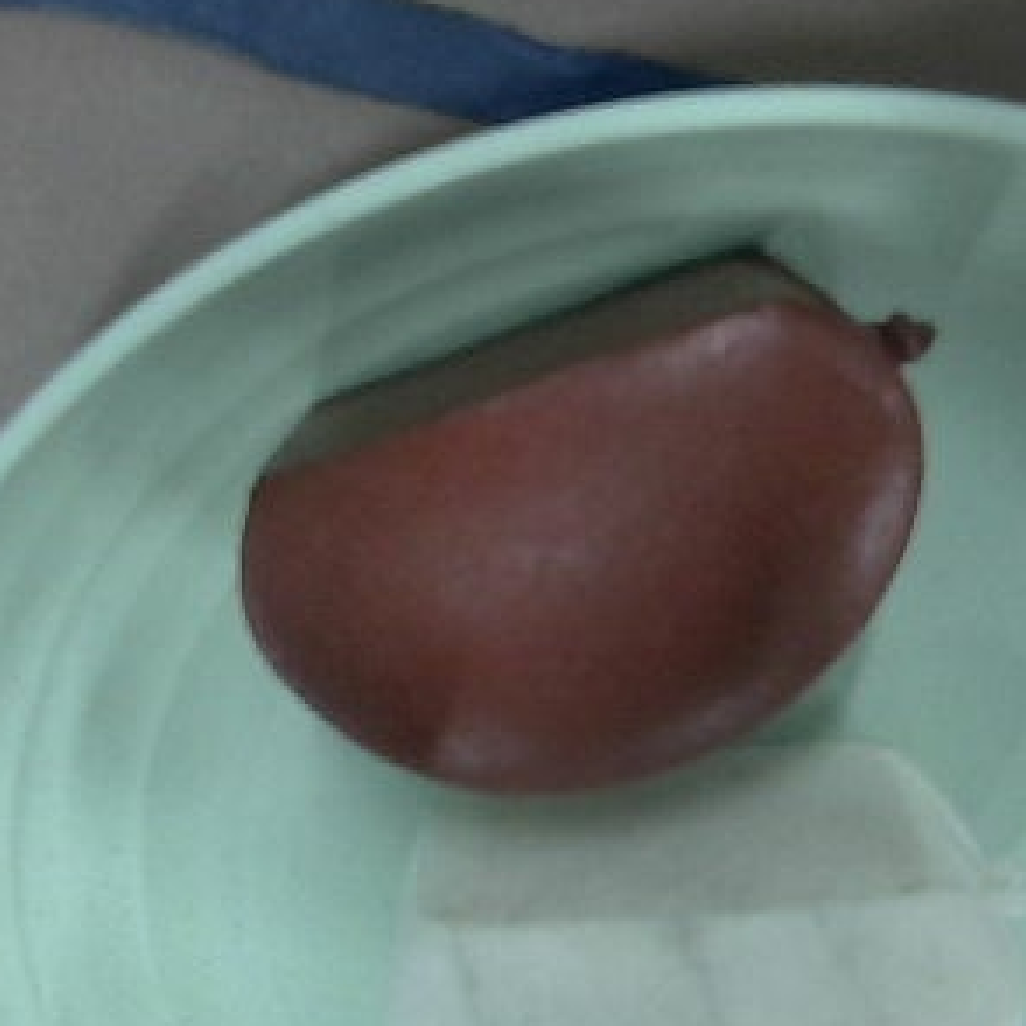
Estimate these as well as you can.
Prompt: In this image, is the reddish-brown oblong bun at (558,555) narrower than 1.9 cm? Yes or no?
Response: No.

Prompt: What's the biggest dimension of the reddish-brown oblong bun at (558,555)? Give it in cm. No need to be exact. Answer in a sentence.
Response: From one end to the other, the reddish-brown oblong bun at (558,555) is roughly 6 cm.

Prompt: i need the depth for the reddish-brown oblong bun at (558,555)
Give it in cm. No need to be exact. Answer in a sentence.
Response: The distance between the camera and the reddish-brown oblong bun at (558,555) comes out to 14 cm.

